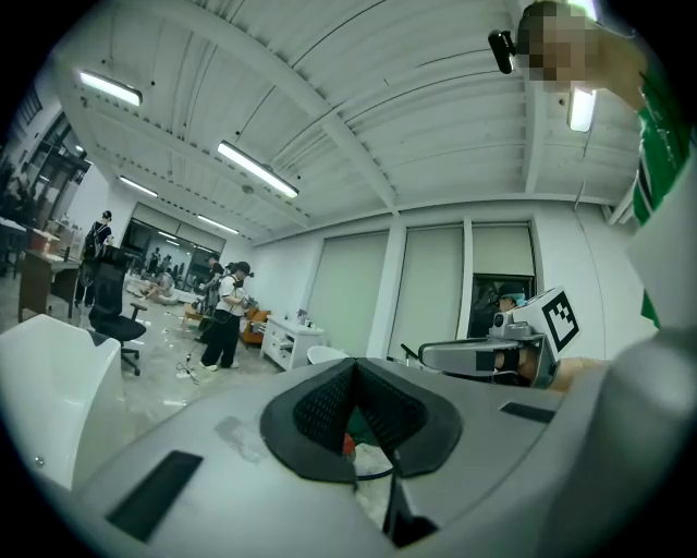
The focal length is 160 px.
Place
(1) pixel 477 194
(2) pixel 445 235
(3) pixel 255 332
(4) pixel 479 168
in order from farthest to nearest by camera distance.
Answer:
(3) pixel 255 332 > (2) pixel 445 235 > (1) pixel 477 194 > (4) pixel 479 168

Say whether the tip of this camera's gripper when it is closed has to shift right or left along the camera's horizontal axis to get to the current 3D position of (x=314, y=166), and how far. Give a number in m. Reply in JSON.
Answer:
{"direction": "left", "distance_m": 0.511}

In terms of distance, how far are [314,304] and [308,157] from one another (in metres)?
2.399

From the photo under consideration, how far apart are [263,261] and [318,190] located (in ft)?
10.778

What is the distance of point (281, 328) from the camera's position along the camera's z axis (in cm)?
237.7

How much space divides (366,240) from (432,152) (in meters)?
1.682

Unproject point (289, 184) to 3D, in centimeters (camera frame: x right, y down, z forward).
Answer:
(-83.1, -123.3, 192.5)

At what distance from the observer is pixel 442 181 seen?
5.510ft

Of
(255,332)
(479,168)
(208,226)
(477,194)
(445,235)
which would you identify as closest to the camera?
(479,168)

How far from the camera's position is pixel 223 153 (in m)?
1.327

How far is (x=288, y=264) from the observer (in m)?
3.716

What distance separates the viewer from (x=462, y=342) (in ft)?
0.604

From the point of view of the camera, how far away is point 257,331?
112.56 inches

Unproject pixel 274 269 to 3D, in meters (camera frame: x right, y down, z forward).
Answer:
(-1.999, -0.220, 4.032)

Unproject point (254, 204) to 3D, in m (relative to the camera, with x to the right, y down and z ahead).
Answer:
(-2.126, -1.606, 3.099)

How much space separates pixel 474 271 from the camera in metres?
1.677

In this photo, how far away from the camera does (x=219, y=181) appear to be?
2.333 meters

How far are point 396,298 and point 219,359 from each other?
2.688 metres

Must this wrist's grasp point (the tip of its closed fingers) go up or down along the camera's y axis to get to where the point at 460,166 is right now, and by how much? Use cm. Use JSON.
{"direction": "up", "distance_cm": 126.5}

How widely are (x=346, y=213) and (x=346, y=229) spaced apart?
0.296 m

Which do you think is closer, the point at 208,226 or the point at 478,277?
the point at 478,277

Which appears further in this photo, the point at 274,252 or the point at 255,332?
the point at 274,252

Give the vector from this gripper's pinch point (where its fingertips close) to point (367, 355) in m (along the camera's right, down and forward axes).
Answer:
(0.186, 0.935, 1.868)

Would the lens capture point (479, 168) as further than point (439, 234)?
No

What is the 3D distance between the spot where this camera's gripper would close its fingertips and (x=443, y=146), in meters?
1.977

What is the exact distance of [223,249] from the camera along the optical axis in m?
4.372

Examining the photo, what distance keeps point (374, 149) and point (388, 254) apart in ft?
4.339
